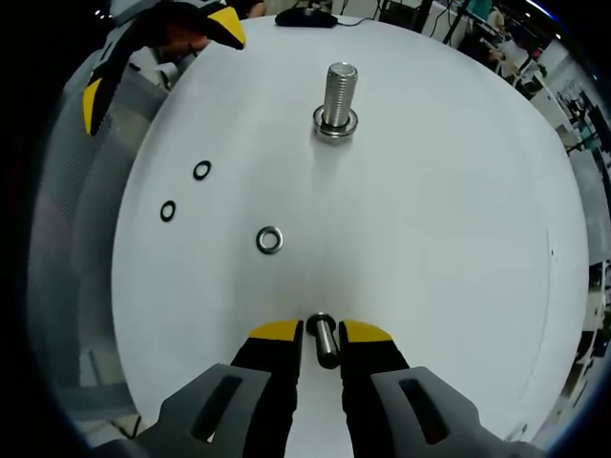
Between point x=353, y=179 and the large upright bolt at x=338, y=93, the object deeper in the scene is point x=353, y=179.
In this image, the depth of point x=179, y=260 is roughly 136 mm.
The estimated depth of point x=475, y=159 from the camera is 157 mm.
Point x=207, y=351 is at a depth of 123 mm.
The distance from the camera to point x=412, y=333 is 126 mm.
The large upright bolt at x=338, y=93 lies at a distance from point x=229, y=317 of about 170 mm.
In camera coordinates, point x=229, y=317 has a depth of 129 mm.
